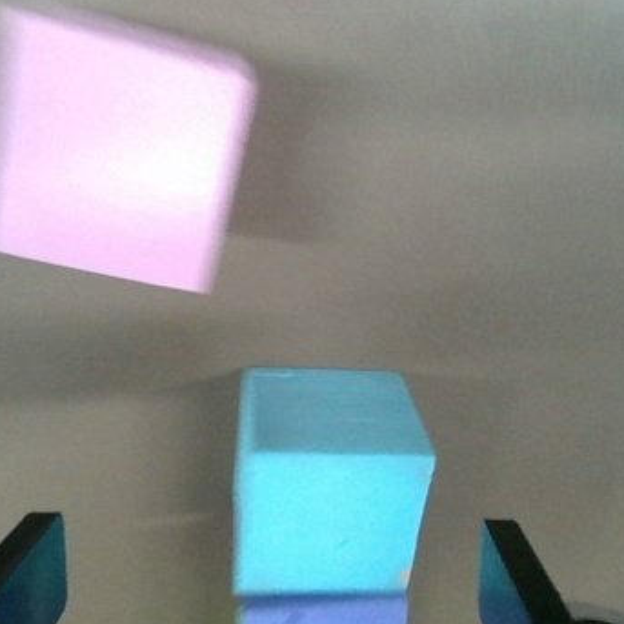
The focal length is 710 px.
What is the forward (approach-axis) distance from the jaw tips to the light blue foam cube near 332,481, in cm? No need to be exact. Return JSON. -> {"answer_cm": 6}
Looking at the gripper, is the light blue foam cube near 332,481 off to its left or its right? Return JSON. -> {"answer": "right"}
